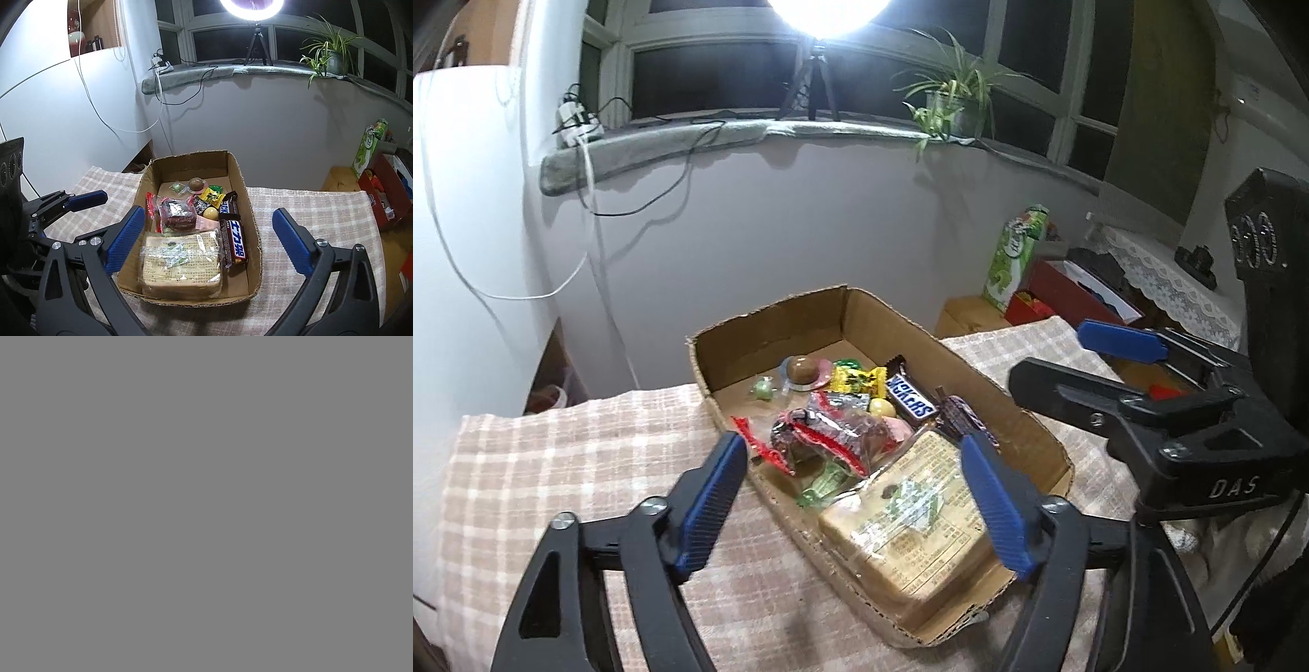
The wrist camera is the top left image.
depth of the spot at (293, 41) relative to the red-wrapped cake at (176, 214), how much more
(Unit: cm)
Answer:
63.6
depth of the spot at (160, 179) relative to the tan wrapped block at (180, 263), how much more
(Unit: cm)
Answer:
17.0
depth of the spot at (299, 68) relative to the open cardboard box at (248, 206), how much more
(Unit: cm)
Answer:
28.0
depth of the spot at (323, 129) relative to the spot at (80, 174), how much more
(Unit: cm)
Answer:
13.0
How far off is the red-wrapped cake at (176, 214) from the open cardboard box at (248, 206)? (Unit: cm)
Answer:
10.4
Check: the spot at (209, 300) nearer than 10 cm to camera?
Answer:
No
